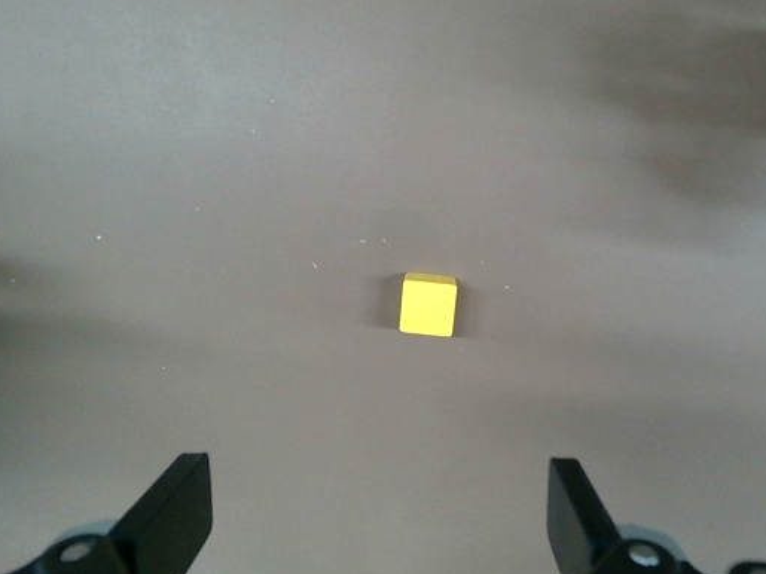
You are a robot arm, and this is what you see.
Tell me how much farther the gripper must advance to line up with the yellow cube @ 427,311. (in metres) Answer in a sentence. The fingertips would draw level with the yellow cube @ 427,311 after a forward move of 0.372 m.
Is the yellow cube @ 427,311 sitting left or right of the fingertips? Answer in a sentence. The side of the gripper that the yellow cube @ 427,311 is on is the right.
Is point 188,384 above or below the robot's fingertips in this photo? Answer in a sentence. Point 188,384 appears above the robot's fingertips in the photo.
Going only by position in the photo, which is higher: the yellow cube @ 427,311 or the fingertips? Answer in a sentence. The yellow cube @ 427,311 is higher in the photo.
